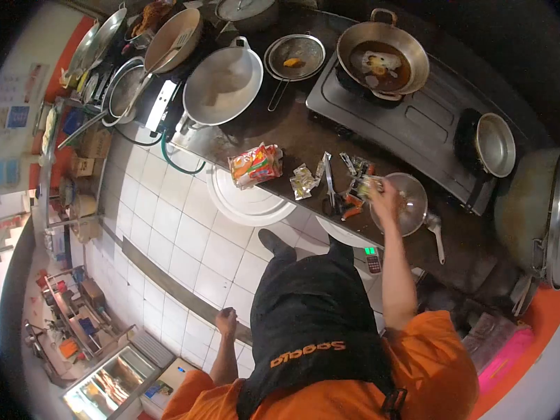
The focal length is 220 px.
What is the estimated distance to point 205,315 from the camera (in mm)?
1687

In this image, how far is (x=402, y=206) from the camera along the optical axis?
62.5cm

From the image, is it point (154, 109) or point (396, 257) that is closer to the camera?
point (396, 257)

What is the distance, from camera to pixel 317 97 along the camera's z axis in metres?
0.548

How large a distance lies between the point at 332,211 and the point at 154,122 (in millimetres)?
810

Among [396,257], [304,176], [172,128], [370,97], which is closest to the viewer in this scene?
[396,257]

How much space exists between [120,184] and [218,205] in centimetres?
158.6

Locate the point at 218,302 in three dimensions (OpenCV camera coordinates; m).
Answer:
(-0.526, 0.766, 1.627)

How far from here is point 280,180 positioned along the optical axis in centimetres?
71.0

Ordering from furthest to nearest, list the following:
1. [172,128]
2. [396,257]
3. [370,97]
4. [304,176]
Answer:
[172,128]
[304,176]
[370,97]
[396,257]

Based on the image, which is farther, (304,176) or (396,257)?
(304,176)

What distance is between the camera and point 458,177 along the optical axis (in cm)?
49.5

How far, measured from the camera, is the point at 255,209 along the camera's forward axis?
0.973 m

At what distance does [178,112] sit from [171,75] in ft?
0.563

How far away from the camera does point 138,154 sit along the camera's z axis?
1676 millimetres

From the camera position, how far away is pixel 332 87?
0.532 meters

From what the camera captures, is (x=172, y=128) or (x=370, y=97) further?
(x=172, y=128)

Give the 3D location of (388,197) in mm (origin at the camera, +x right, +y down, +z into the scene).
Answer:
(267, -32, 481)

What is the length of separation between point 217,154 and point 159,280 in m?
1.667

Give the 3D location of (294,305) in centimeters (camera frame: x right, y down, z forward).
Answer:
(3.2, 23.4, 48.8)

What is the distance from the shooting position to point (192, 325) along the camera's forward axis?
1760 millimetres

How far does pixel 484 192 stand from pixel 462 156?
0.144 metres

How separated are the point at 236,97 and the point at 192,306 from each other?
1765 mm
